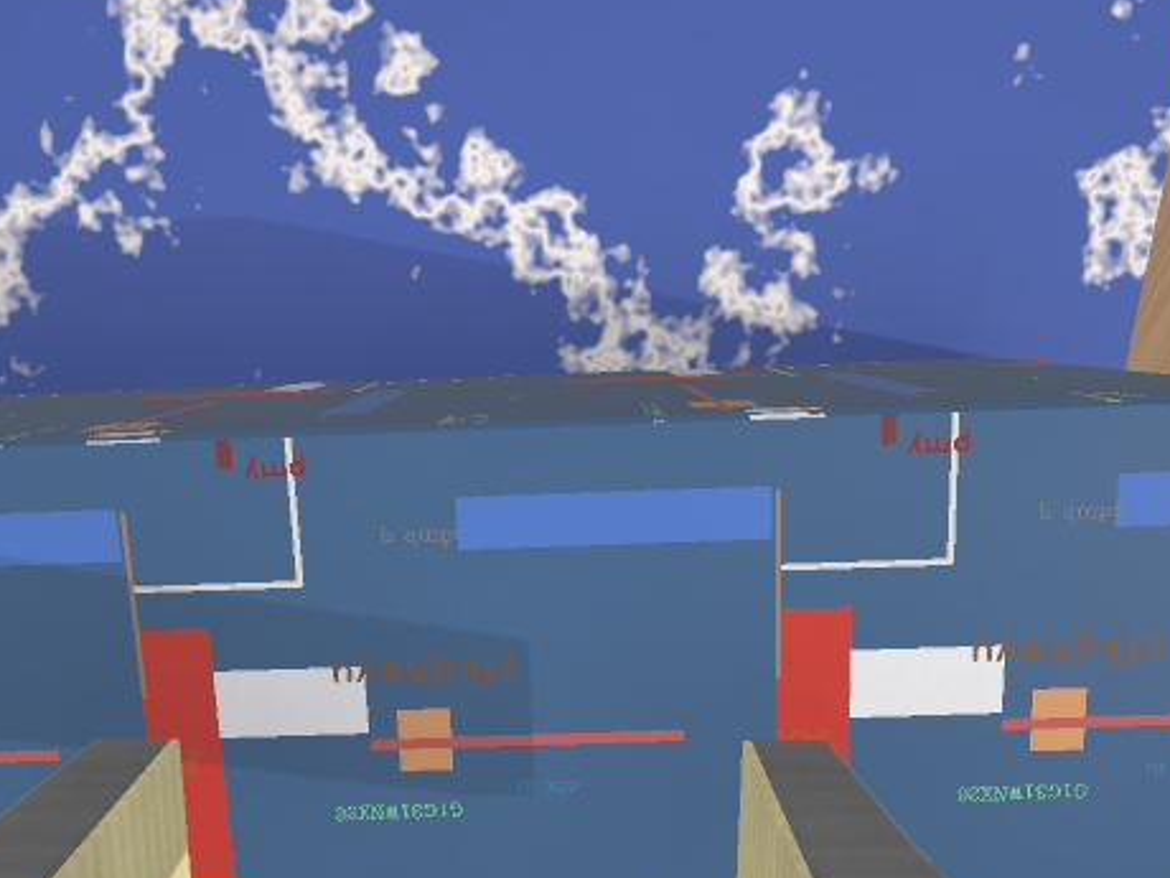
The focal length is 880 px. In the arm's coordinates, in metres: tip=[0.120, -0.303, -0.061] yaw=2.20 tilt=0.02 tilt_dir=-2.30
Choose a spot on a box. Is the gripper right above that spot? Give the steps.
Box: pixel (550, 683)
Spot straight below the gripper: (476, 753)
Error right in the picture ≈ 0.009 m
Error up in the picture ≈ 0.009 m
Picture right, in the arm's axes = (cos(yaw), sin(yaw)) = (cos(2.20), sin(2.20)) = (-0.589, 0.808)
Picture up, in the arm's axes = (-sin(yaw), cos(yaw)) = (-0.808, -0.589)
Move = error right · picture right + error up · picture up = 0.009 · (-0.589, 0.808) + 0.009 · (-0.808, -0.589) = (-0.013, 0.002) m
Goal = tip + move = (0.120, -0.303) + (-0.013, 0.002) = (0.107, -0.301) m
Distance to move = √((-0.013)² + 0.002²) = 0.013 m
Lined up (within 0.02 m)? 0.013 < 0.02, so yes
